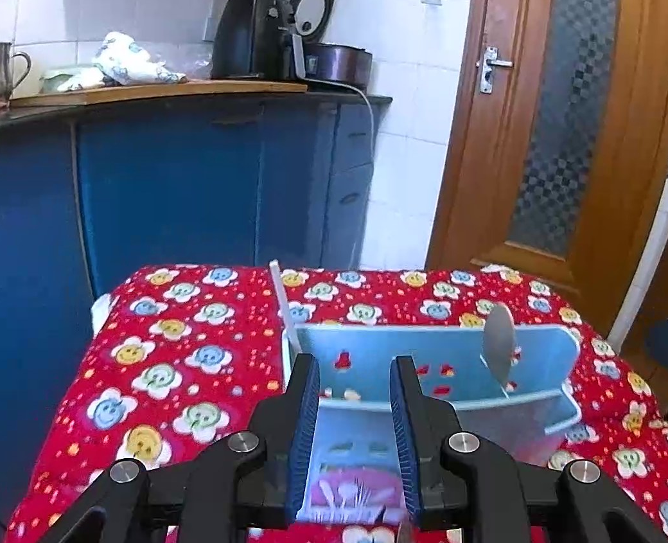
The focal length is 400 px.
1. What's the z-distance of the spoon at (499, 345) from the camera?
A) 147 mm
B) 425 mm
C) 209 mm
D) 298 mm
C
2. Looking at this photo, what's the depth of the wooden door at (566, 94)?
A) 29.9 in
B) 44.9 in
B
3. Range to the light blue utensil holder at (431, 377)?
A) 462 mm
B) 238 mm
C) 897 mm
B
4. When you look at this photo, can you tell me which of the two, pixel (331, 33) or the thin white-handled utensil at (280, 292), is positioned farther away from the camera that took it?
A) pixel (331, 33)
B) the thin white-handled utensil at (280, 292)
A
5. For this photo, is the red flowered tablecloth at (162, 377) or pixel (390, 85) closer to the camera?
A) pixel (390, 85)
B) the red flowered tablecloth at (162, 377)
B
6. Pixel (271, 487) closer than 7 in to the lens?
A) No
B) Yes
B
